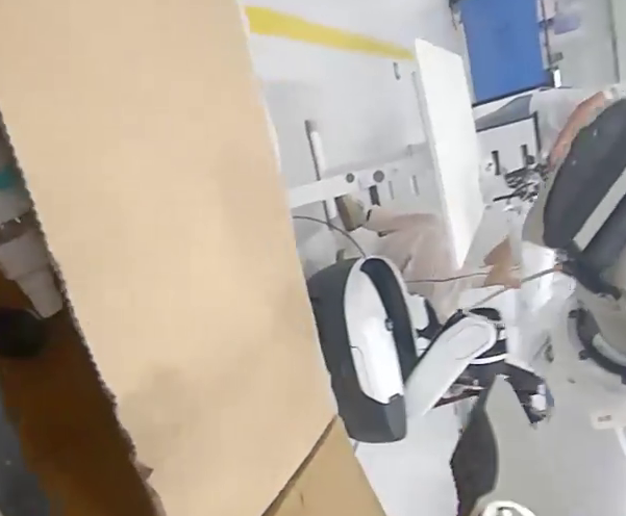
Check which of point 461,360 and point 532,5 is farther from the camera.
Answer: point 532,5
How far away does point 540,6 sit from the point where this was shot, in centimetres? No need to be exact.
Answer: 626
What is the depth value of point 216,271, in centimetres? No need to be exact.
Answer: 17
Which is nearest the camera out of point 0,190 and point 181,433?
Answer: point 181,433
I'm wondering how far point 181,433 is from point 532,5. Measure in centimetres. No need to be exact.
Answer: 715
distance camera point 61,410
Measure in centimetres. No need to be exact.
Answer: 25
